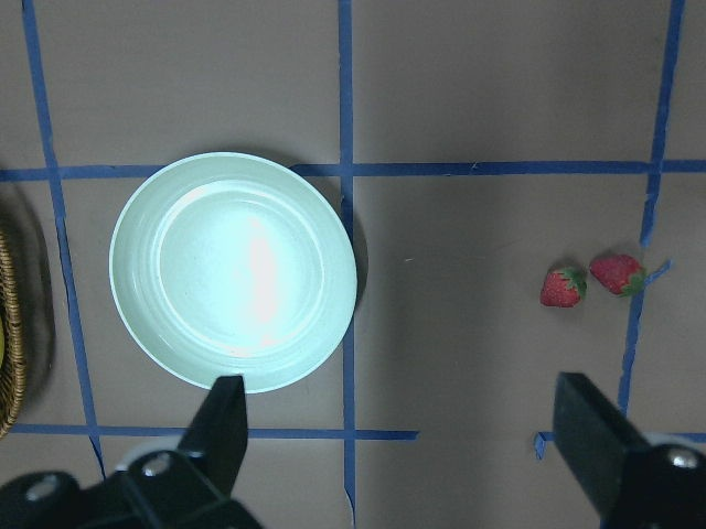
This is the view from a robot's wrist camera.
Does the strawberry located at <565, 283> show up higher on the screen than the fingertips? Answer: Yes
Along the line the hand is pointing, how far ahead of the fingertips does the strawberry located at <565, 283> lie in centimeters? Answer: 23.6 centimeters
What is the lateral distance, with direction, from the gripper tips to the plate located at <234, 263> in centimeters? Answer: 12.2 centimeters to the left
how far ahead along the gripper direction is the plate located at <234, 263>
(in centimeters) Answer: 26.2 centimeters
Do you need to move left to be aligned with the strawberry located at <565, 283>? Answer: No
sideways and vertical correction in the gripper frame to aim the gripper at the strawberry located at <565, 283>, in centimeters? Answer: 13.8 centimeters to the right, then 2.5 centimeters down
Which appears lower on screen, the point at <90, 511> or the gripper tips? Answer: The point at <90, 511>
